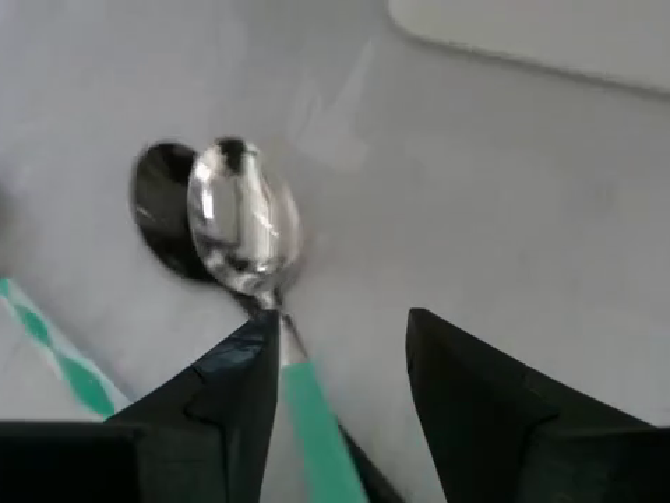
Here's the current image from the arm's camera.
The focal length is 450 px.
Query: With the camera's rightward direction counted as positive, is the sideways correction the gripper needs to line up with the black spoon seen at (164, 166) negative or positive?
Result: negative
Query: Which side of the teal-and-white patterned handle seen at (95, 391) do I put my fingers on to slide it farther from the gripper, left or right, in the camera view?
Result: right
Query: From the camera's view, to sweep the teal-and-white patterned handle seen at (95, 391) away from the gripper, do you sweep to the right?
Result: no
